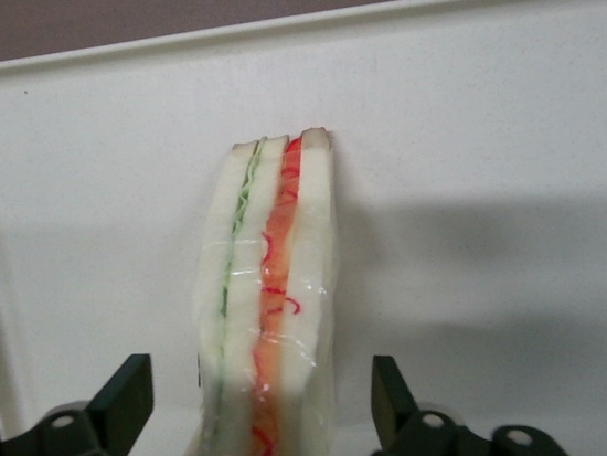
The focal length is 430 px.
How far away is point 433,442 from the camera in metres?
0.100

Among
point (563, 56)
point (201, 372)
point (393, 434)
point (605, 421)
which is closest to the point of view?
point (393, 434)

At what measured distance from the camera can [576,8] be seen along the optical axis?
17.2 cm

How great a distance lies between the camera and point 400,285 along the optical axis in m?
0.206

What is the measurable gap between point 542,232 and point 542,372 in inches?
2.66

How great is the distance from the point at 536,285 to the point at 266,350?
132 millimetres

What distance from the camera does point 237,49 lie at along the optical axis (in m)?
0.198

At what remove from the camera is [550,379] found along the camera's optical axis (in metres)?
0.202

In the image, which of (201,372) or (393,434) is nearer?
(393,434)

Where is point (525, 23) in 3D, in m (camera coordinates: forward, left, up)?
(0.176, -0.091, 0.084)

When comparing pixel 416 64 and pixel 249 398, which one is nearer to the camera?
pixel 249 398

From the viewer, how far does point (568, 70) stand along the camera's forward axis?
0.580ft

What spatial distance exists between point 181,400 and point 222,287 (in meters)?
0.120

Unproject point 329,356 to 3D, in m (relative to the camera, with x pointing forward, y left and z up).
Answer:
(0.219, -0.013, -0.065)

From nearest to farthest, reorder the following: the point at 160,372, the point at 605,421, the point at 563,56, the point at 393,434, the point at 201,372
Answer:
the point at 393,434 → the point at 201,372 → the point at 563,56 → the point at 605,421 → the point at 160,372

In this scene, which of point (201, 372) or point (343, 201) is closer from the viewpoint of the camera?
point (201, 372)

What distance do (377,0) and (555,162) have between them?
4.08 inches

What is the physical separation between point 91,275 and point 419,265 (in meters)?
0.176

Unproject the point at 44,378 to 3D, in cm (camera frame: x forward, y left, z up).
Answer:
(25.4, 15.6, -9.1)

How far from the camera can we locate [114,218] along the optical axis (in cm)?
22.5

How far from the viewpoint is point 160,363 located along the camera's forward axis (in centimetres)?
23.7

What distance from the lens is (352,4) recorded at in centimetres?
18.7

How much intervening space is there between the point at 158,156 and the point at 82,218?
5.7 centimetres
